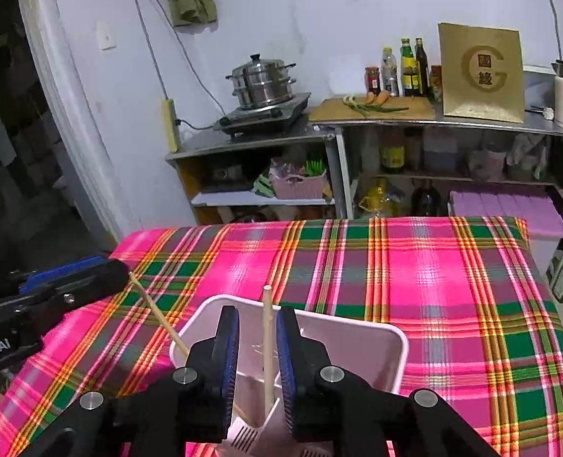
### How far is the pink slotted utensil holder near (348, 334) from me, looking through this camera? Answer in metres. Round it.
Roughly 0.19 metres.

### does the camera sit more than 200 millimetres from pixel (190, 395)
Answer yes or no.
No.

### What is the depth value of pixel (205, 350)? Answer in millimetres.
Roughly 89 millimetres.

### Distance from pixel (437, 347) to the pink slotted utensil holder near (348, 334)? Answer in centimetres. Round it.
Roughly 17 centimetres.

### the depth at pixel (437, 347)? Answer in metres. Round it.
Roughly 0.28 metres.

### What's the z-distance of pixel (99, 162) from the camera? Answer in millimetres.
Roughly 1004 millimetres.

